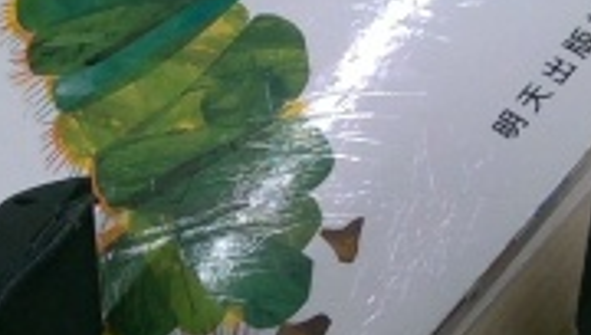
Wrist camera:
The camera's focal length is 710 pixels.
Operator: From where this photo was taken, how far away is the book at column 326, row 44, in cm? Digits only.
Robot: 10.4
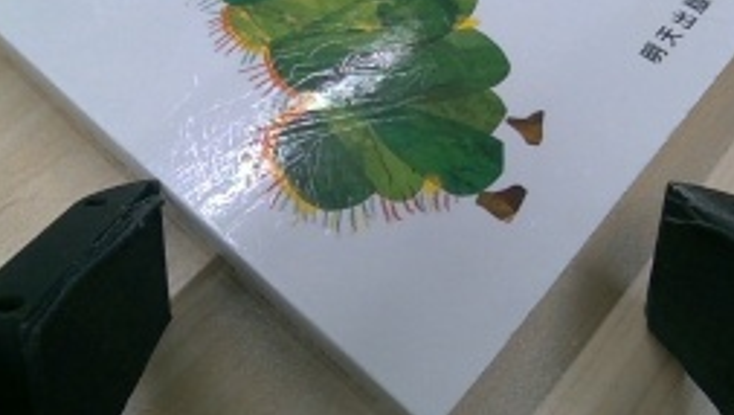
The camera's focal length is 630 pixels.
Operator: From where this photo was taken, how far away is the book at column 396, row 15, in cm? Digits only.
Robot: 11.1
